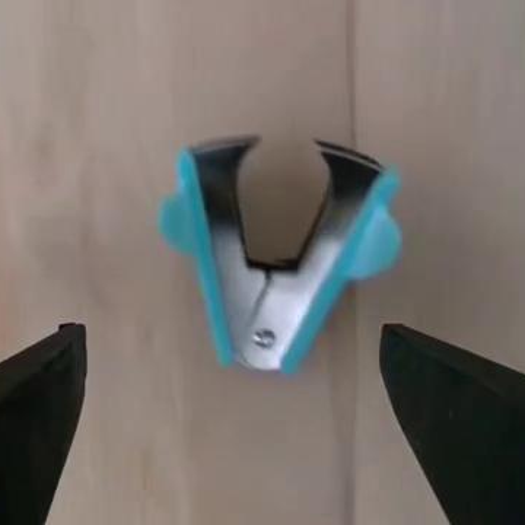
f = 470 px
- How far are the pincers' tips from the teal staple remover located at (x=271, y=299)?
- The teal staple remover located at (x=271, y=299) is 0.5 inches away.
